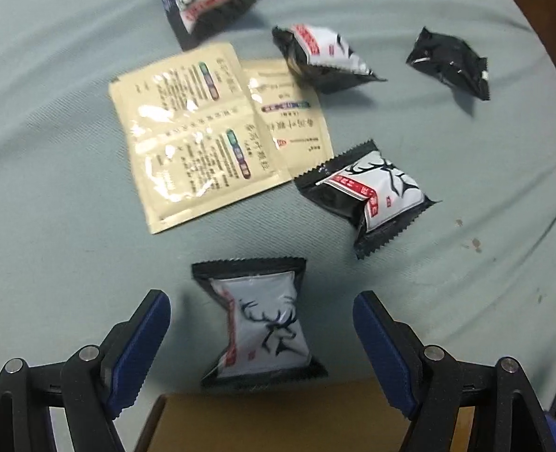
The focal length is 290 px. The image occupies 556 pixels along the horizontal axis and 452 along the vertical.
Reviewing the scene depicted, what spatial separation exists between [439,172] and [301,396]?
158 mm

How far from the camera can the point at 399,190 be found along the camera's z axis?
130mm

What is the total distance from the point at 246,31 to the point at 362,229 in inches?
5.59

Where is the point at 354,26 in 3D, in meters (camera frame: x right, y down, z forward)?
(0.059, -0.145, 0.170)

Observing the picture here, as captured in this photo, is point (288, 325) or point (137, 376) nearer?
point (137, 376)

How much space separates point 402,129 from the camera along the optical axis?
6.49 inches

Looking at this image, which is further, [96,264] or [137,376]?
[96,264]

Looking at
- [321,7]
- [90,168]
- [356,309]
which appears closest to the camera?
[356,309]

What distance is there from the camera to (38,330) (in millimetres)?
116

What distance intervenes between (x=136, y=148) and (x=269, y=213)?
79mm

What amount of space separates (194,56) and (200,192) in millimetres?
84

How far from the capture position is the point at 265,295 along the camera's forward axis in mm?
124

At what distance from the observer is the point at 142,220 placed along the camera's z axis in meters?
0.135

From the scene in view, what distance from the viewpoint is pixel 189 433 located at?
9.2 cm

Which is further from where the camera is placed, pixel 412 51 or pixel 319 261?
pixel 412 51

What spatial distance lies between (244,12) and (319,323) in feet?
0.626

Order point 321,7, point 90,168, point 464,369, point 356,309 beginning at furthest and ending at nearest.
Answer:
1. point 321,7
2. point 90,168
3. point 356,309
4. point 464,369

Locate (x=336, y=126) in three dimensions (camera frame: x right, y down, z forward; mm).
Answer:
(35, -57, 158)

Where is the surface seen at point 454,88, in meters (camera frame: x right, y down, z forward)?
(0.142, -0.107, 0.179)

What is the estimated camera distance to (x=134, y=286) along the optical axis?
5.14 inches

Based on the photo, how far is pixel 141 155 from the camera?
136 millimetres

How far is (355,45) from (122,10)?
0.171m

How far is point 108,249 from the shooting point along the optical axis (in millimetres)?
130
